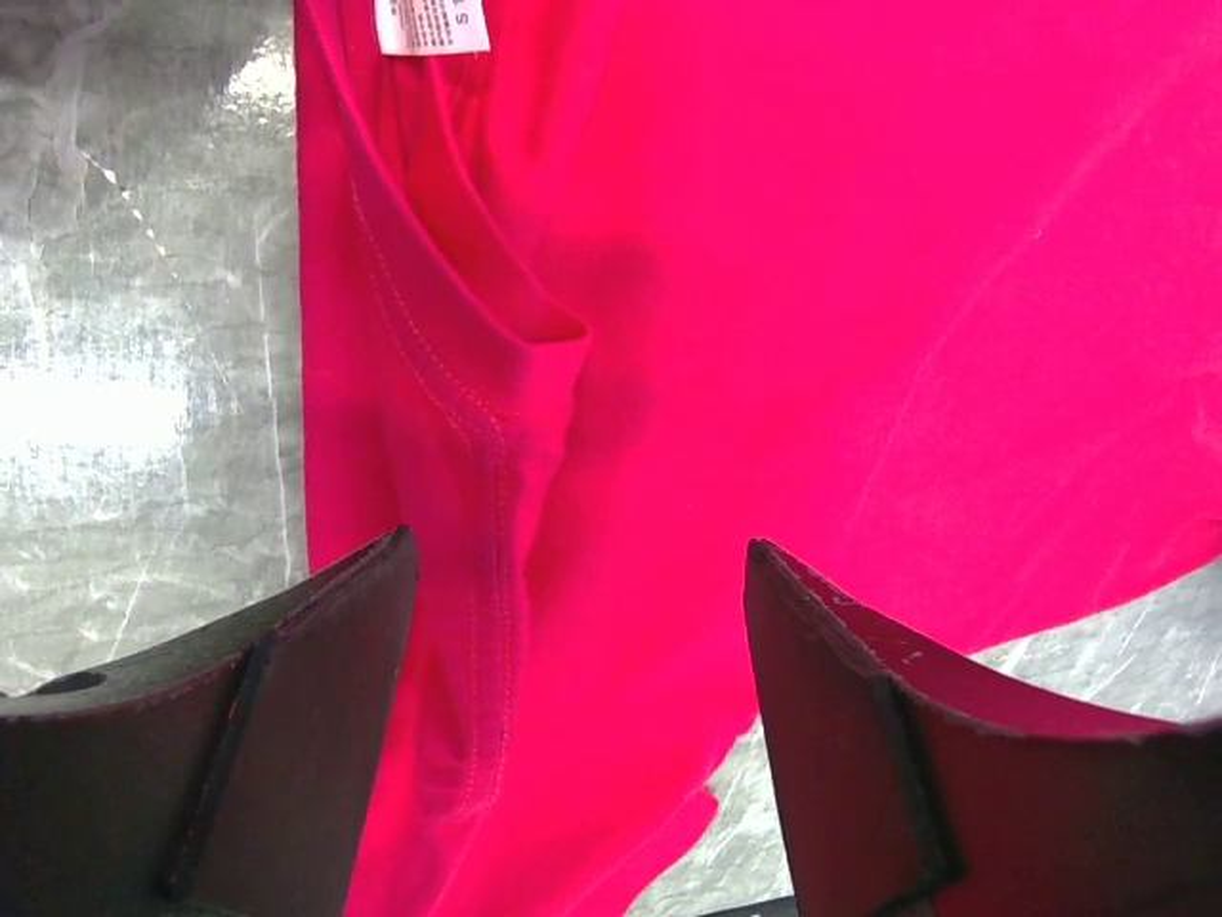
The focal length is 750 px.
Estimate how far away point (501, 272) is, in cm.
17.9
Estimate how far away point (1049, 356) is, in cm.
28.7
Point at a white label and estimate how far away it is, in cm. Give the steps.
Position in the image: (413, 27)
Edge pixels: (377, 27), (485, 27)
Apparent size = 485 − 377 = 108 px
True size ≈ 2.4 cm
Distance from the camera = focal length × true size / apparent size = 750 × 2.4 / 108 = 16.7 cm
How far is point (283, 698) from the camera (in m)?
0.090
